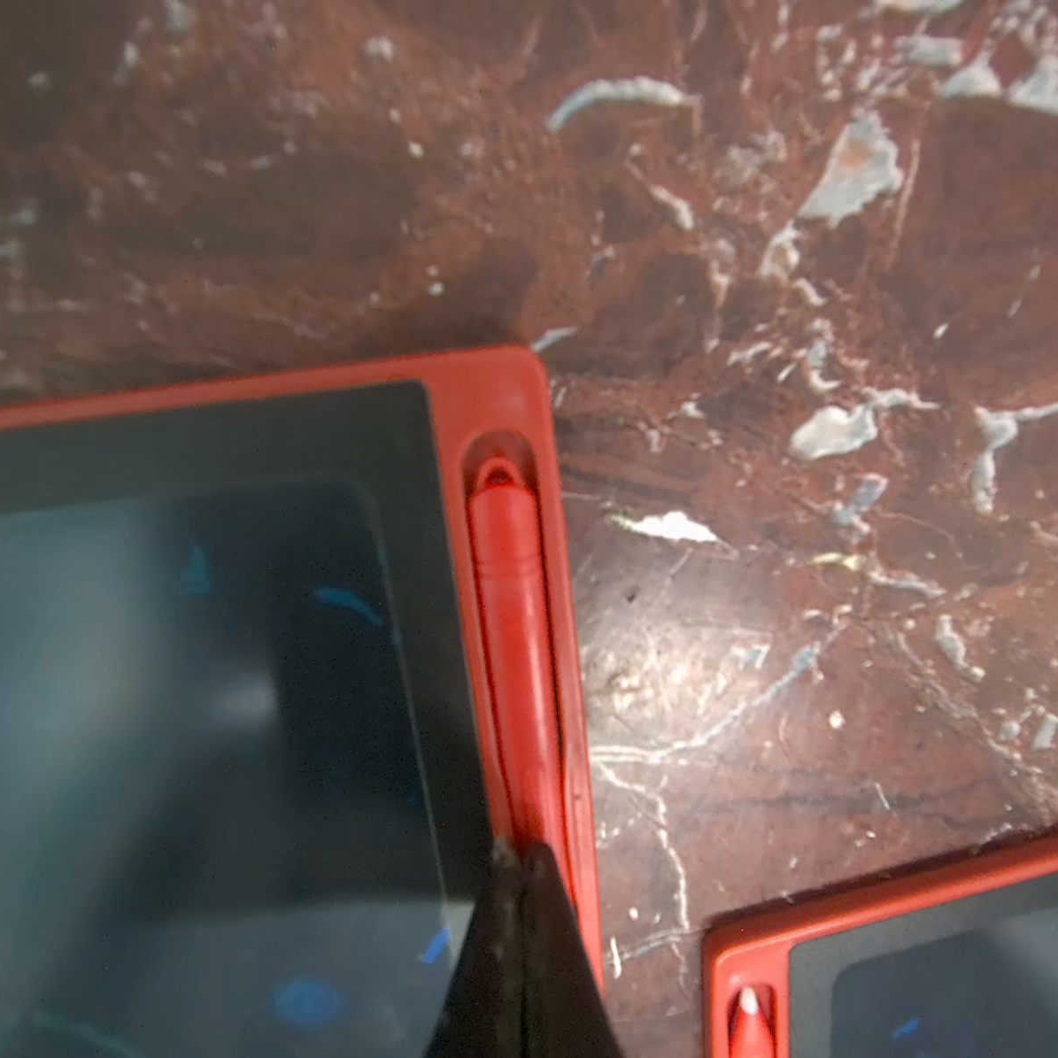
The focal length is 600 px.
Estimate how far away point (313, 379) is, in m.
0.074
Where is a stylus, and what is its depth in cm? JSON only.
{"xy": [499, 506], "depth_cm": 7.9}
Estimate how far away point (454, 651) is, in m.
0.085
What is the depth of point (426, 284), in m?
0.074
